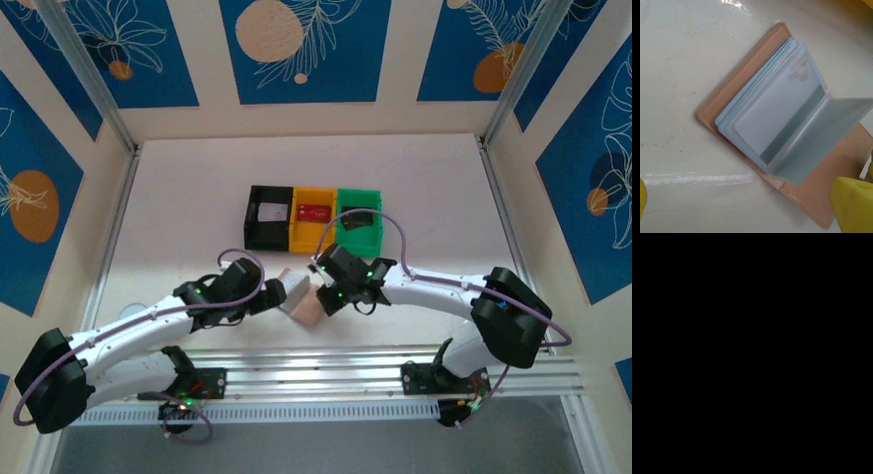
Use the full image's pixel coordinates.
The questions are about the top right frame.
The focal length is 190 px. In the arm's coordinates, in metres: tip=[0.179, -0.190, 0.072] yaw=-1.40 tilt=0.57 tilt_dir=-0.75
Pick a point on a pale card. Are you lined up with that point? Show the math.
Pale card: pixel (772, 116)
Going straight down, the gripper lands at: (702, 155)
Gap right in the image: about 0.056 m
Gap up in the image: about 0.027 m
Image right, in the arm's axes = (cos(yaw), sin(yaw)) = (cos(-1.40), sin(-1.40)) = (0.170, -0.985)
Image up, in the arm's axes = (-sin(yaw), cos(yaw)) = (0.985, 0.170)
Move = gap right * image right + gap up * image up = 0.056 * (0.170, -0.985) + 0.027 * (0.985, 0.170) = (0.036, -0.051) m
New position = tip + move = (0.179, -0.190) + (0.036, -0.051) = (0.215, -0.241) m
Distance to move = sqrt(0.036^2 + (-0.051)^2) = 0.062 m
Lined up (within 0.02 m)? 0.062 >= 0.02, so no
